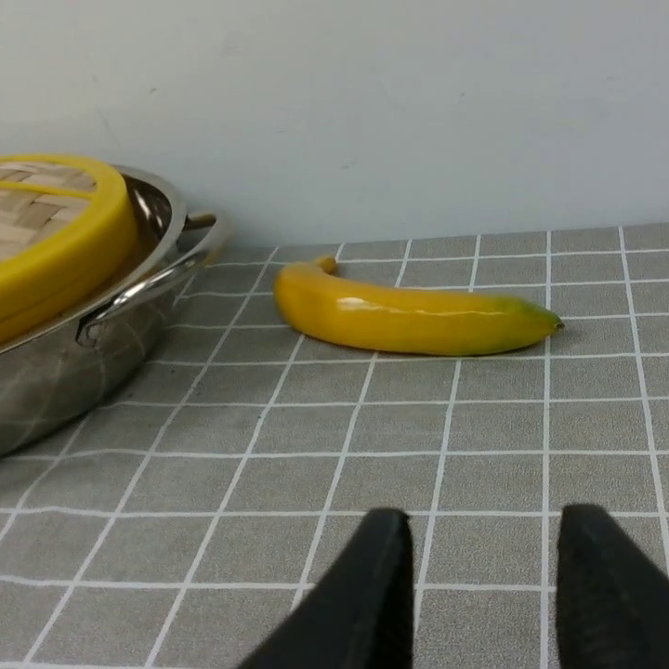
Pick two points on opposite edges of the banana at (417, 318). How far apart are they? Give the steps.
Real span ≈ 16.3 cm
Edge pixels: (274, 287), (532, 344)
Span in pixels = sqrt((532 - 274)^2 + (344 - 287)^2) = 264 px
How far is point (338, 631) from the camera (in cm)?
8.3
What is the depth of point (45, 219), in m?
0.434
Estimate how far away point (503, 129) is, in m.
0.571
